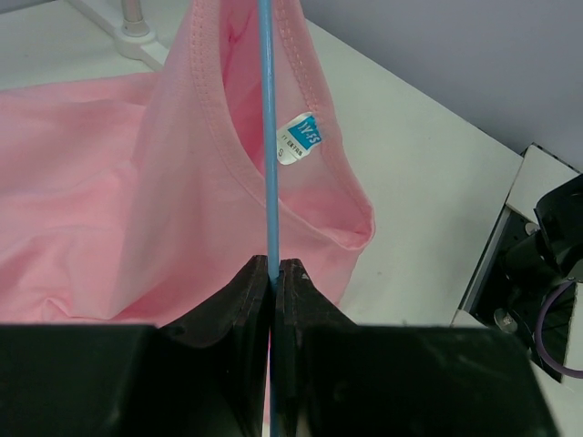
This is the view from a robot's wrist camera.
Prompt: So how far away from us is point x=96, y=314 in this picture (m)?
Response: 0.30 meters.

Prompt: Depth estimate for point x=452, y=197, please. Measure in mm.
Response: 496 millimeters.

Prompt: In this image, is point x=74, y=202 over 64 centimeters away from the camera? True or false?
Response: False.

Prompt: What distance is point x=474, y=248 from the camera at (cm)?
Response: 45 centimeters.

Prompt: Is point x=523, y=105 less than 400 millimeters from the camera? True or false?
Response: False.

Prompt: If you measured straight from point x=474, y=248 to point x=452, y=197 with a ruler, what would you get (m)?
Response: 0.08 meters.

